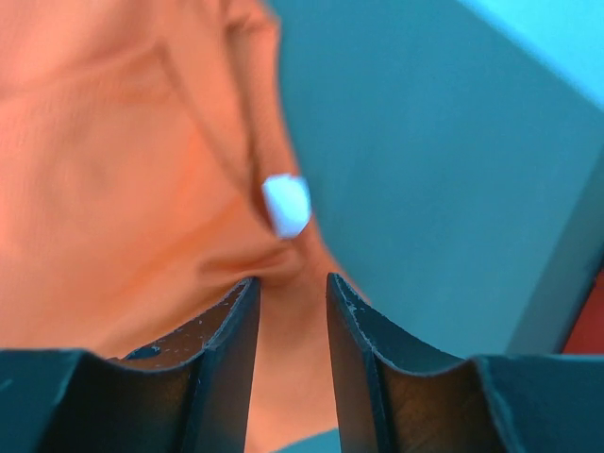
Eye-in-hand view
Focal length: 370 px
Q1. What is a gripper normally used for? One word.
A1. grasping

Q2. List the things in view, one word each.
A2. gripper, cloth, tag, surface

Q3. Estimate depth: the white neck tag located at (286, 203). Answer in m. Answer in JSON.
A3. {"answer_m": 0.163}

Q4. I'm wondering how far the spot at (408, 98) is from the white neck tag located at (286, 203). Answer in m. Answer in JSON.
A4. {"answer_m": 0.084}

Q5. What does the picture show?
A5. A black two-fingered gripper is over a blurry orange cloth with a small white tag, lying on a teal surface.

